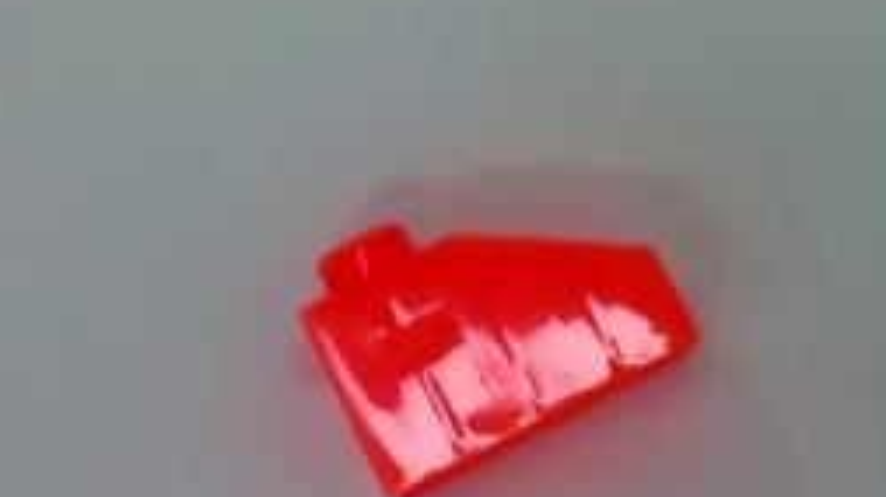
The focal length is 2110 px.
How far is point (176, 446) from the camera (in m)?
0.201
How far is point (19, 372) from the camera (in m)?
0.203
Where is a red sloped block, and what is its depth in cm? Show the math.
Pixel: (495, 351)
Edges: (336, 390), (628, 245)
Size in the image = √((628 − 336)² + (390 − 245)²) = 326 px
Physical size ≈ 3.0 cm
Distance from the camera = focal length × physical size / size in the image = 2110 × 3.0 / 326 = 19.4 cm
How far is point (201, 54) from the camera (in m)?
0.209
